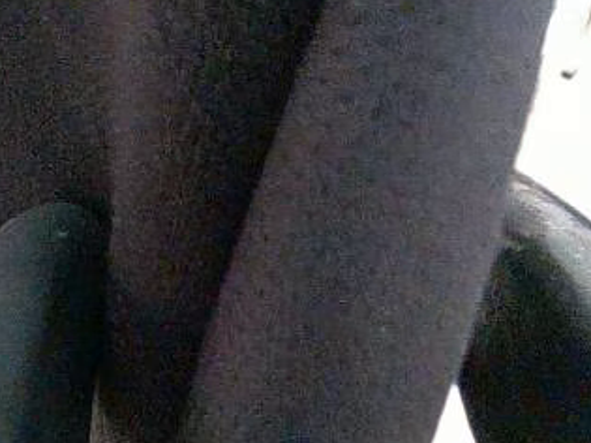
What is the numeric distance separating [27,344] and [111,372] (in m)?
0.021

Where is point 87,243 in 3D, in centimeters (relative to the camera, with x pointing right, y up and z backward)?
(-2.4, -0.2, -8.3)

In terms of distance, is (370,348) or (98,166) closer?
(370,348)

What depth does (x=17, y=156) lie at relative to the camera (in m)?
0.098

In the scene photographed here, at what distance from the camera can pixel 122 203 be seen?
77 millimetres

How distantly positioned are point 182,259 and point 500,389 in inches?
1.35

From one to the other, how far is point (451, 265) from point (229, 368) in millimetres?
20

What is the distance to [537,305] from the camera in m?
0.073

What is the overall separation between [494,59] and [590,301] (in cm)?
2.3

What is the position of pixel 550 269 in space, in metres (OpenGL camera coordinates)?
(0.023, -0.005, -0.073)

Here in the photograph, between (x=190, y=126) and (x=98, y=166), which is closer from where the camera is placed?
(x=190, y=126)

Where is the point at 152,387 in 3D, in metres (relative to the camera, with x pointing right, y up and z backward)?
(-0.016, -0.018, -0.082)

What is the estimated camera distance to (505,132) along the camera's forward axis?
6.2 centimetres

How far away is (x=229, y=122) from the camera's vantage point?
0.067m

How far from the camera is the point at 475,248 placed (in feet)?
0.209

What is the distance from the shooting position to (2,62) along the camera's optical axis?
0.307 feet

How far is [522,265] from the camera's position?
75 millimetres

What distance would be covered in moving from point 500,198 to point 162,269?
0.105ft

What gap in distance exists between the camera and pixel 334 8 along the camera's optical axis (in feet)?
0.199
